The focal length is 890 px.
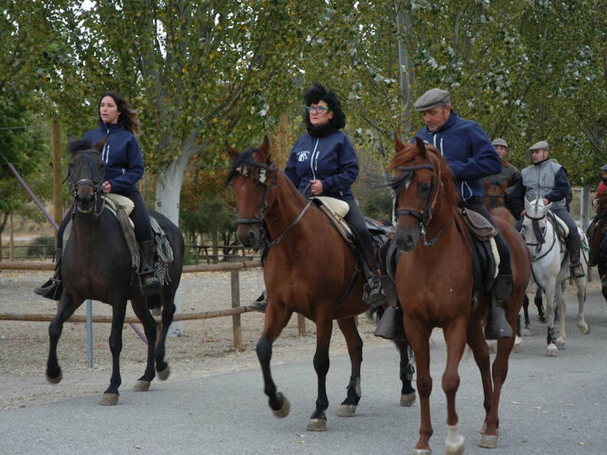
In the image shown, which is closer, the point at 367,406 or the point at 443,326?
the point at 443,326

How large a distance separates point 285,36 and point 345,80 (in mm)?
3904

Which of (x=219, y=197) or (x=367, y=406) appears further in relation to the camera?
(x=219, y=197)

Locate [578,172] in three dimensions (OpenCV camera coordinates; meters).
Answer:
(8.45, -1.68, 27.20)

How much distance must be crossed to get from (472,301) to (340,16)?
33.8ft

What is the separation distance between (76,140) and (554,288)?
304 inches

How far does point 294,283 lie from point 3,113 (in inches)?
746

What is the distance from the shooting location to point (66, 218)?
941 cm

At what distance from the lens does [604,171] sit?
14.5 metres

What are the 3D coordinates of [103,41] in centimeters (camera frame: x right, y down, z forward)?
(-316, -294, 1411)

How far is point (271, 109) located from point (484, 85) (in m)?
5.59

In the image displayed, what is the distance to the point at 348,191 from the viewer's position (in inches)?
346

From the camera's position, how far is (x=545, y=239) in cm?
1348

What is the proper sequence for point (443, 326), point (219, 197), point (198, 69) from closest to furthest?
point (443, 326), point (198, 69), point (219, 197)

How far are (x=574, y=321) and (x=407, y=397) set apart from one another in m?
9.37

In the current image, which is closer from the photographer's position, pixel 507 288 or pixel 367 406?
pixel 507 288

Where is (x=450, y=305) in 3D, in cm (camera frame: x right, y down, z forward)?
(109, 58, 654)

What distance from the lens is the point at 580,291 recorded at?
49.7 ft

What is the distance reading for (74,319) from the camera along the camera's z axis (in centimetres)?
1191

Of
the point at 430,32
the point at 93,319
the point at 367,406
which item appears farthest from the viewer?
the point at 430,32

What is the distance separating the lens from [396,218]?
6746mm

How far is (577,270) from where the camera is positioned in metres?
14.2

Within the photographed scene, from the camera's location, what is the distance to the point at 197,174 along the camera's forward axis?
36175 mm
